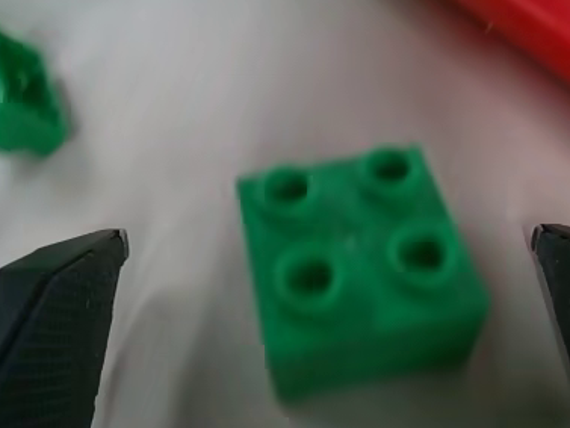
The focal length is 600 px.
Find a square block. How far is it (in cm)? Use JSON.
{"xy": [360, 269], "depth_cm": 8.5}
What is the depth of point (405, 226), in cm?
8.7
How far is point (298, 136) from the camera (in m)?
0.129
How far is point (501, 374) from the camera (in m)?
0.095
